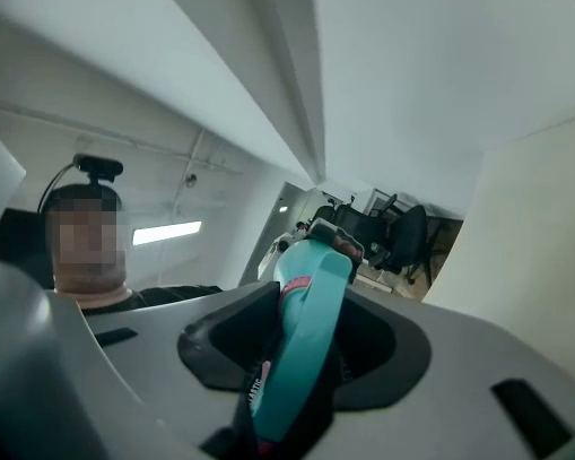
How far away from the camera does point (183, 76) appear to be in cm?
39.7

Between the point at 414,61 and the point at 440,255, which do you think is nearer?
the point at 414,61

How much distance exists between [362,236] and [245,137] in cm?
130.2

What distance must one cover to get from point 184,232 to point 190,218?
59.1 centimetres

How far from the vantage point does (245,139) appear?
1338 mm

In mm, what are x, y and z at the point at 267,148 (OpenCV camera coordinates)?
(-183, -685, 1340)

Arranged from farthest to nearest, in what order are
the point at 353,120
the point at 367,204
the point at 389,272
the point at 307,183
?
1. the point at 307,183
2. the point at 389,272
3. the point at 367,204
4. the point at 353,120

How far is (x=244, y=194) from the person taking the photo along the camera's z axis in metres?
3.62

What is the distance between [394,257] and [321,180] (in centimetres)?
202.5

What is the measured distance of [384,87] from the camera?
0.31m

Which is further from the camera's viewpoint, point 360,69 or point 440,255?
point 440,255

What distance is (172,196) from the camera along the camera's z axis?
231.3cm

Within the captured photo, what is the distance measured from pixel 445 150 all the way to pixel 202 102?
1.07m

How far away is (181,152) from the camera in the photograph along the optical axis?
1907 mm

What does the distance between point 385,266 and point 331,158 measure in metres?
0.98

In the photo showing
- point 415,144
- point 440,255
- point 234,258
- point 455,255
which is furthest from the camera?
point 234,258

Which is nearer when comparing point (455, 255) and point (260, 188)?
point (455, 255)

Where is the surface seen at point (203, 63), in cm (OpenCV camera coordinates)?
(-22.2, -39.7, 28.3)

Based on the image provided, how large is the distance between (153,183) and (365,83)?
253.3cm

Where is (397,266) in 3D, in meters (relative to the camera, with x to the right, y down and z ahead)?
(0.827, 0.302, 1.164)

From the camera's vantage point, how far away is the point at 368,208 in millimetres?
1599

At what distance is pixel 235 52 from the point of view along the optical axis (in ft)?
0.84

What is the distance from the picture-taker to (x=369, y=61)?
0.823ft
